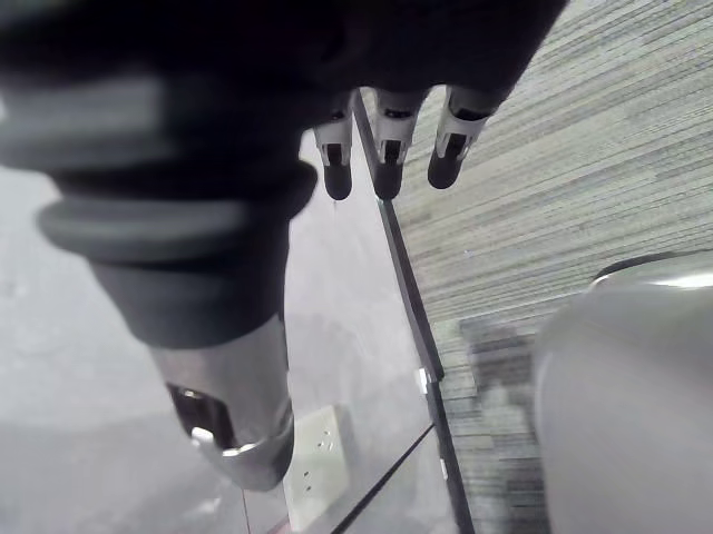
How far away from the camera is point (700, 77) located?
1.531ft

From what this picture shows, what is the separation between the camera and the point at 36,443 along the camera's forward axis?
0.175 meters

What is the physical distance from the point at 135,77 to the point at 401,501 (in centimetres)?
55.2

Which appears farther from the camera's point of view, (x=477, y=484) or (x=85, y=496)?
(x=477, y=484)

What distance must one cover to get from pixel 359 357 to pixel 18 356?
0.376m

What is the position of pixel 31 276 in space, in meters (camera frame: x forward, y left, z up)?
(0.196, 0.186, 0.002)

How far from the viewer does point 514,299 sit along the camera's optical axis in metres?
0.570

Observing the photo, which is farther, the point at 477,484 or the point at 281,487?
the point at 477,484

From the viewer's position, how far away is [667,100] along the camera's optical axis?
485 mm

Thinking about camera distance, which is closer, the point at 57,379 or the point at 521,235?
the point at 57,379

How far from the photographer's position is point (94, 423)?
200 millimetres

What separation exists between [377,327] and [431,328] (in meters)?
0.129

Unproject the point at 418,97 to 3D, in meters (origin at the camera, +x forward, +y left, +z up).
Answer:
(0.105, -0.022, 0.057)

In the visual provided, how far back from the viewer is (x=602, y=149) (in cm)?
52.4

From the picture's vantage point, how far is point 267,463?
8.7 centimetres

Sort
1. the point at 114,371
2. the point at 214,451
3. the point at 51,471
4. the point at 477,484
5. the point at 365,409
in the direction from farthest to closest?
the point at 477,484 > the point at 365,409 > the point at 114,371 > the point at 51,471 > the point at 214,451

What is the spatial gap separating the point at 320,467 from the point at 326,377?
0.098 meters

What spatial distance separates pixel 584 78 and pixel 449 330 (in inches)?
18.83

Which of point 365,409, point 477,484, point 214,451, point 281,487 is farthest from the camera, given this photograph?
point 477,484

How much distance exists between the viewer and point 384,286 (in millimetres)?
658

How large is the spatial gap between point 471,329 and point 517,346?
77 millimetres

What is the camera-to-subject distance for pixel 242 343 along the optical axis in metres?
0.061

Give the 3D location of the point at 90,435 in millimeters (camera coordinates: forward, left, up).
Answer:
(197, 152, -93)
